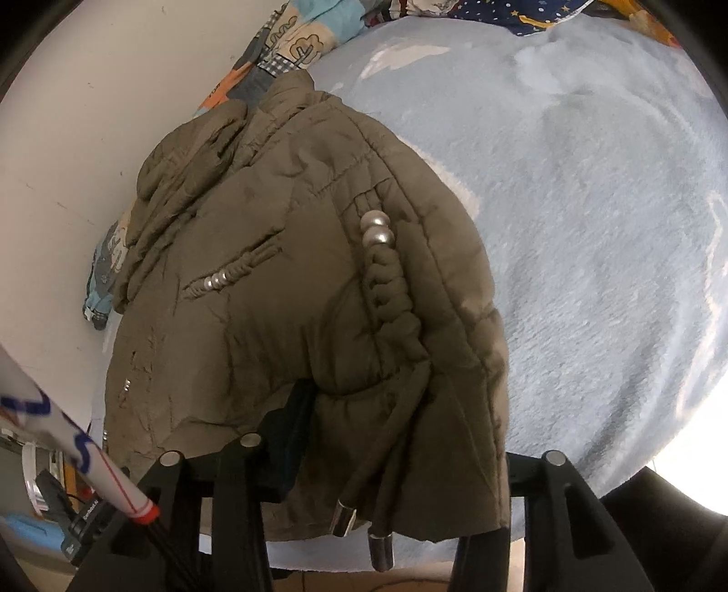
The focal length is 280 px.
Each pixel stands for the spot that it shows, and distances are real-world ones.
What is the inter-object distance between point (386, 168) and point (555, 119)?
12.4 cm

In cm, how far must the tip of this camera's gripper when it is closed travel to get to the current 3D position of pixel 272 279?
7.0

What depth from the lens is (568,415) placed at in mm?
82

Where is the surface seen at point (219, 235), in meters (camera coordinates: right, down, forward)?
(-0.109, -0.062, 0.194)

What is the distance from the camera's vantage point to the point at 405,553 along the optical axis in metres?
0.102

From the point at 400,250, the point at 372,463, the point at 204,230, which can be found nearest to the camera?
the point at 372,463

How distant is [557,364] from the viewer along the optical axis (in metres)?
0.089

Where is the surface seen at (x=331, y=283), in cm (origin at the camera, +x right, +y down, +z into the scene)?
(-1.1, -1.2, 10.8)

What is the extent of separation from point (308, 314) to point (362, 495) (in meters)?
0.070

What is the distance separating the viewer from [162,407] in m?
0.172

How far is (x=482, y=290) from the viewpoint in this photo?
80 millimetres

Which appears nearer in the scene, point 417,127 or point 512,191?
point 512,191

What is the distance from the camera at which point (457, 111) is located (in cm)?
15.1

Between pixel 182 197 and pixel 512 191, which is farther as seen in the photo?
pixel 182 197

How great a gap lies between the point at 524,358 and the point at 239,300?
0.146 meters

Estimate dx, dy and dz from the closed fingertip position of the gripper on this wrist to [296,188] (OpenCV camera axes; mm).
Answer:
(-37, -110, 19)

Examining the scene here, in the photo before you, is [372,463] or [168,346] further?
[168,346]

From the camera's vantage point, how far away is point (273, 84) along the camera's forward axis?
0.974 ft

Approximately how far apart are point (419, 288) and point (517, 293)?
0.159 ft

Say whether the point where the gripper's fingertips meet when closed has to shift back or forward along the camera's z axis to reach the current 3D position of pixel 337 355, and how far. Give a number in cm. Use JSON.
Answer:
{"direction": "back", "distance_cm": 3.2}

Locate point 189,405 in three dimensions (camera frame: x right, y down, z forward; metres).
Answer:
(-0.109, 0.058, 0.150)

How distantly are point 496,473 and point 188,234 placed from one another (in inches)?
12.77

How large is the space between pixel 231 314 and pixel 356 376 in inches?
3.77

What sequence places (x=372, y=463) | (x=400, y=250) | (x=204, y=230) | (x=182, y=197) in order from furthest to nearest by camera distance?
1. (x=182, y=197)
2. (x=204, y=230)
3. (x=400, y=250)
4. (x=372, y=463)

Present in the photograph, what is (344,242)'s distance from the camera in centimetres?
11.1

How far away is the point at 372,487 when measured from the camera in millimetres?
71

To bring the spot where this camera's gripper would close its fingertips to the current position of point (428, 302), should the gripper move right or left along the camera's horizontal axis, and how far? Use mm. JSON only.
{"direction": "right", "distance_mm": 20}
